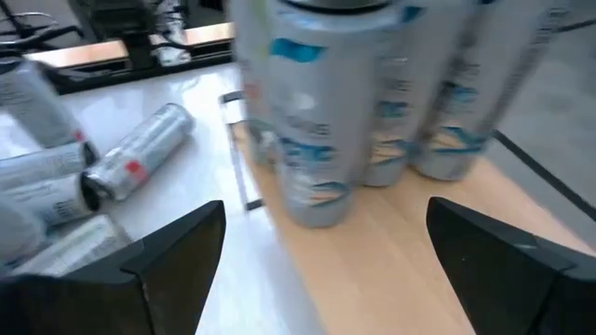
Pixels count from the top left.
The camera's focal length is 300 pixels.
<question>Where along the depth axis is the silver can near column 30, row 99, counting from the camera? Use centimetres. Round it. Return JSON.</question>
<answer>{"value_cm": 36}</answer>
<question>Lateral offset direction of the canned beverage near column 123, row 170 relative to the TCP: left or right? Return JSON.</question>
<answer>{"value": "left"}</answer>
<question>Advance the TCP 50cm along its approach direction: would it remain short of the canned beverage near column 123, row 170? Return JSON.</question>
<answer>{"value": false}</answer>
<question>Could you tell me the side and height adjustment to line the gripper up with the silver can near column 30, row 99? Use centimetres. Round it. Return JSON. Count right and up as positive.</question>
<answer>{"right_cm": -33, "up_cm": 1}</answer>
